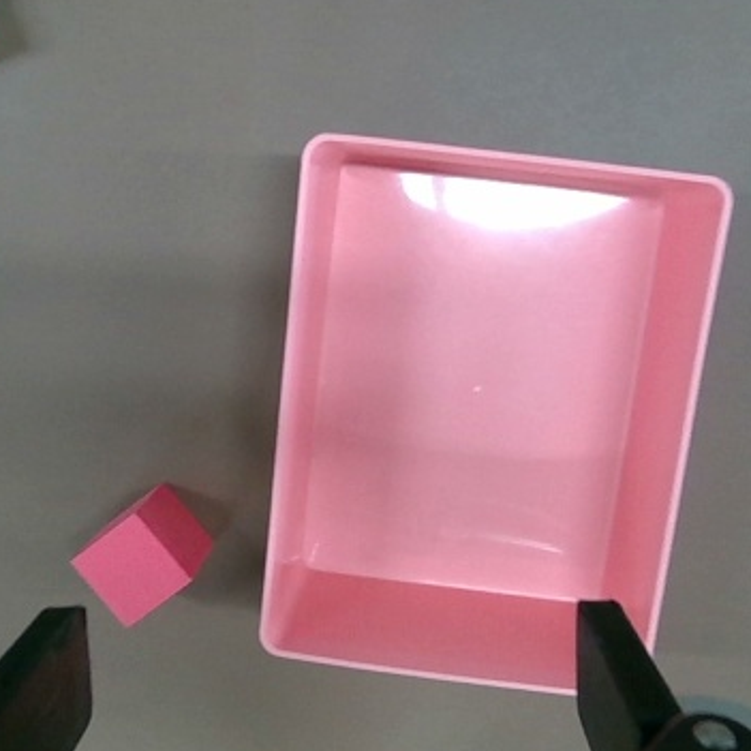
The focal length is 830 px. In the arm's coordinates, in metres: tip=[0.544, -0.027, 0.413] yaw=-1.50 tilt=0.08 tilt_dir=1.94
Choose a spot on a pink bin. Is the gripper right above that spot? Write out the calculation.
Pink bin: pixel (512, 165)
Where the gripper would land: (414, 317)
Gap right in the image ~ 0.061 m
Gap up in the image ~ 0.101 m
Image right, in the arm's axes = (cos(yaw), sin(yaw)) = (cos(-1.50), sin(-1.50)) = (0.071, -0.997)
Image up, in the arm's axes = (-sin(yaw), cos(yaw)) = (0.997, 0.071)
Move = gap right * image right + gap up * image up = 0.061 * (0.071, -0.997) + 0.101 * (0.997, 0.071) = (0.105, -0.054) m
Target = tip + move = (0.544, -0.027) + (0.105, -0.054) = (0.649, -0.081) m
Length of the move = sqrt(0.105**2 + (-0.054)**2) = 0.118 m
Lined up (within 0.02 m)? 0.118 >= 0.02, so no
